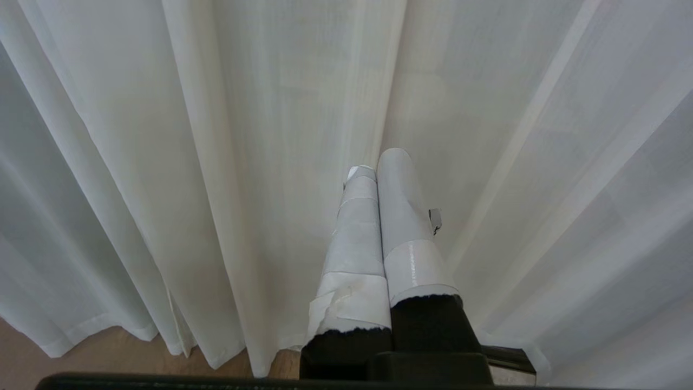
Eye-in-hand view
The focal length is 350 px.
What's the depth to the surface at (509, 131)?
~503 mm

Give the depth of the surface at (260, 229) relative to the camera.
~664 mm

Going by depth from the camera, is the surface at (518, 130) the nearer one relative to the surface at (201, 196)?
Yes

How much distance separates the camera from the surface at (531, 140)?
~508 mm

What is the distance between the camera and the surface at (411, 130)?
~515 mm

